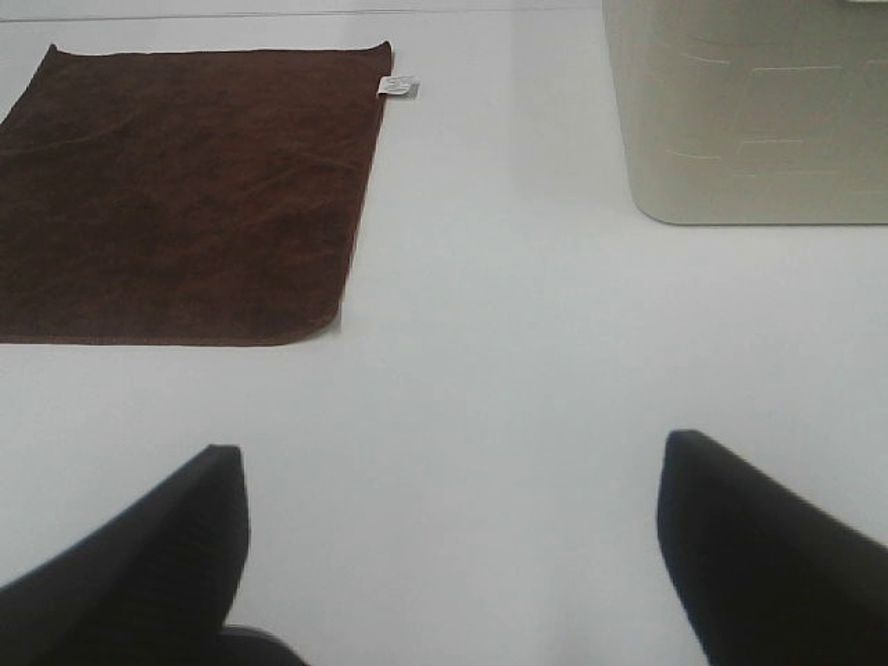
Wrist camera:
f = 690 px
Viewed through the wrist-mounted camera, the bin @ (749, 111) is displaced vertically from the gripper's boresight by 3.7 cm up.
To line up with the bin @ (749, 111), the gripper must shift right.
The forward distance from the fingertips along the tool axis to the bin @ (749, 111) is 29.2 cm.
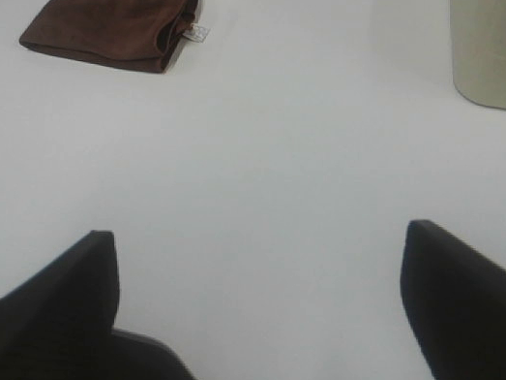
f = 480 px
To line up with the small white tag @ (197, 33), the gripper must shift left.
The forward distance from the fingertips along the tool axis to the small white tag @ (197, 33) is 42.9 cm.
